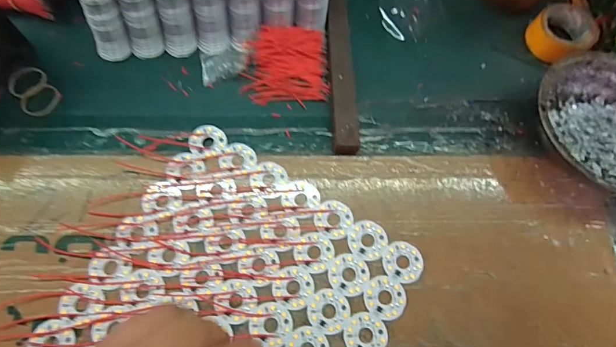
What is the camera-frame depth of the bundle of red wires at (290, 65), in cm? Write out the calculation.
Edge pixels: (242, 87), (328, 87)
Actual size across the view ≈ 7.9 cm
Size in the image = 328 - 242 = 86 px
Focal length ≈ 380 px
Depth = focal length · actual size / size in the image = 380 · 7.9 / 86 = 34.9 cm
